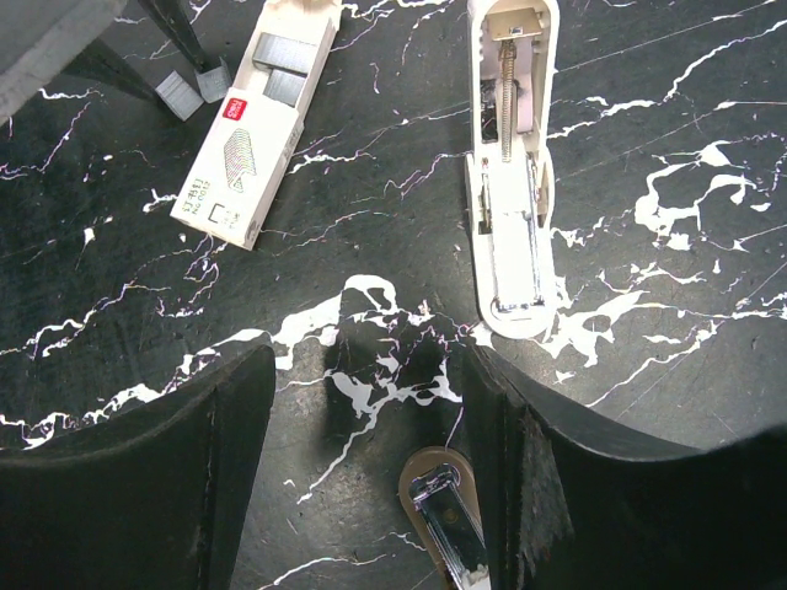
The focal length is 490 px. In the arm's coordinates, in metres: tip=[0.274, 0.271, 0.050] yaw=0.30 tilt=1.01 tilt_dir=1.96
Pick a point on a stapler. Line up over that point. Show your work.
Stapler: at (512, 39)
Going straight down, the gripper lands at: (383, 355)
Gap right in the picture ≈ 0.043 m
Gap up in the picture ≈ 0.081 m
Picture right, in the arm's axes = (cos(yaw), sin(yaw)) = (cos(0.30), sin(0.30)) = (0.955, 0.296)
Picture up, in the arm's axes = (-sin(yaw), cos(yaw)) = (-0.296, 0.955)
Move = gap right × picture right + gap up × picture up = 0.043 × (0.955, 0.296) + 0.081 × (-0.296, 0.955) = (0.017, 0.090) m
Goal = tip + move = (0.274, 0.271) + (0.017, 0.090) = (0.291, 0.361) m
Length of the move = √(0.017² + 0.090²) = 0.092 m
Already lined up (within 0.02 m)? 0.092 ≥ 0.02, so no
